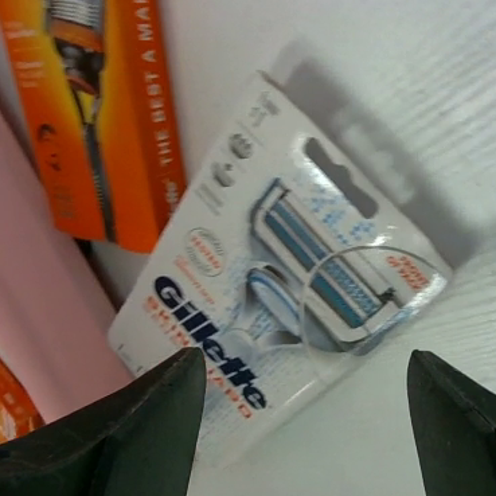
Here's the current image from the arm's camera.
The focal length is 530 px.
Must the jaws be moved left so they line up with the orange Gillette pack at 81,24?
[a] Yes
[b] No
Answer: a
how far forward along the gripper's pointing direction is the orange Gillette pack at 81,24 relative to the finger tips
[a] 15.7 cm
[b] 4.0 cm
[c] 31.1 cm
[d] 7.9 cm
Answer: a
